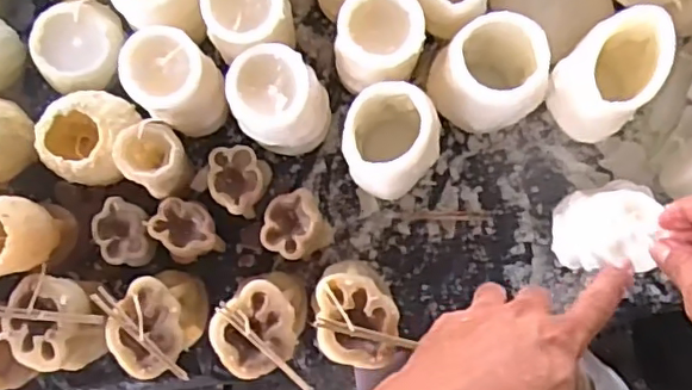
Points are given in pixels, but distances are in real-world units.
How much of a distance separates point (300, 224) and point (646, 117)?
28.8cm

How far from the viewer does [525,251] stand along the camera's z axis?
0.560 meters

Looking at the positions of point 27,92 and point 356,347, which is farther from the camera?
point 27,92

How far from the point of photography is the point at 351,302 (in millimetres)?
486

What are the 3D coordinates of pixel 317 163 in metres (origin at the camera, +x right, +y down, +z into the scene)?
(-0.025, -0.026, 0.574)

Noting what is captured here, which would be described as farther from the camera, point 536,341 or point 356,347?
point 356,347

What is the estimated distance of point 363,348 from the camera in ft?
1.606

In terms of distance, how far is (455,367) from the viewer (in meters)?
0.352

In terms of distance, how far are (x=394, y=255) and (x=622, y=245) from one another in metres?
0.176

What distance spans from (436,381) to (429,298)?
210 millimetres

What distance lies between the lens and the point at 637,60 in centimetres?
52.0

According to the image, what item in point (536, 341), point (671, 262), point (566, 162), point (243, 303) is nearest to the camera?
point (536, 341)

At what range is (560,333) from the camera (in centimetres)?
37.6

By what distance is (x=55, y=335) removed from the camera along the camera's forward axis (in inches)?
19.34

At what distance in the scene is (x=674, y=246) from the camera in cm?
42.6

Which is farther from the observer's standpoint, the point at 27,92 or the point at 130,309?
the point at 27,92

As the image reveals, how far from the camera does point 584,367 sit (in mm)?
398

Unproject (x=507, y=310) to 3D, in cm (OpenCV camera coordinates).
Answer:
(9.1, 6.5, 39.0)

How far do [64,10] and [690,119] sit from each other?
498 millimetres

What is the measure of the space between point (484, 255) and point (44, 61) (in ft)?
1.267

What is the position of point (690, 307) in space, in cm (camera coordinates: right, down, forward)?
(18.9, 6.2, 38.9)

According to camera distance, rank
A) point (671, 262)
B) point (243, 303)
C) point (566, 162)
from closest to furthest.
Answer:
point (671, 262) < point (243, 303) < point (566, 162)

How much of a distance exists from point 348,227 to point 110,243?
193 millimetres
